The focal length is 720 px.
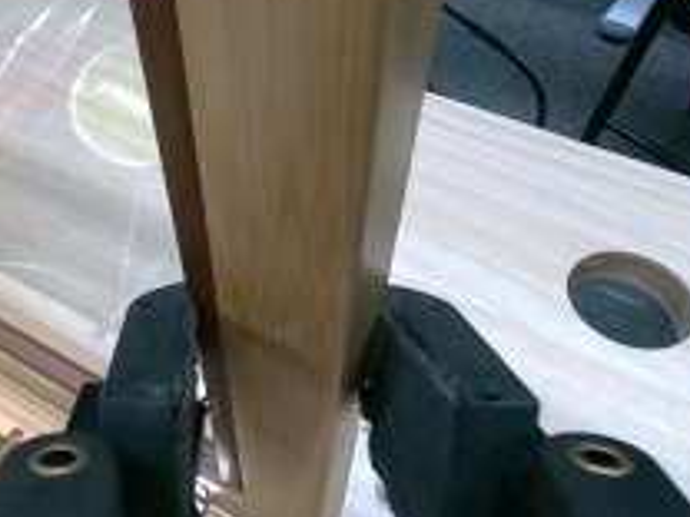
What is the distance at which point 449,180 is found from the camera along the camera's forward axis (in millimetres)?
354

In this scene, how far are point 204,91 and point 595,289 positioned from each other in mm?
287

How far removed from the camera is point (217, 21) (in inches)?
2.41

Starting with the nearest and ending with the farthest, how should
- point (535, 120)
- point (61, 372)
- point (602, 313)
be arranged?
point (61, 372) → point (602, 313) → point (535, 120)

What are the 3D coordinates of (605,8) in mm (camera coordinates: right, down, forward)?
(528, -517, 1630)

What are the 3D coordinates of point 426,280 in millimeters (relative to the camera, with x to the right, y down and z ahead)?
(33, 9, 313)

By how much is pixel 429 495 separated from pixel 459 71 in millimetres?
1448

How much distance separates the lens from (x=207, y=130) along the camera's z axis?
69 millimetres

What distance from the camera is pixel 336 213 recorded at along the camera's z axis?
0.070 meters

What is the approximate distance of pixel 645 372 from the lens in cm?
29.3

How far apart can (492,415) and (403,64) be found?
0.035 meters

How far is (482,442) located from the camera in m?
0.075

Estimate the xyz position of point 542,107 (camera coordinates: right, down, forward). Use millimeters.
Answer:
(349, -272, 1402)

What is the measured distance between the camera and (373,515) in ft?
0.801

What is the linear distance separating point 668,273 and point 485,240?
7.5 centimetres

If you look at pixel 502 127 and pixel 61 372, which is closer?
pixel 61 372

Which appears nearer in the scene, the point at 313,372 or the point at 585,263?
the point at 313,372

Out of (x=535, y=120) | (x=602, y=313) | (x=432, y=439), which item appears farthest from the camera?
(x=535, y=120)

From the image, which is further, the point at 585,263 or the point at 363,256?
the point at 585,263

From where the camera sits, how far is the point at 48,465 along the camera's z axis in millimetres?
64

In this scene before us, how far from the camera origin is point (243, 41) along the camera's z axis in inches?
2.43
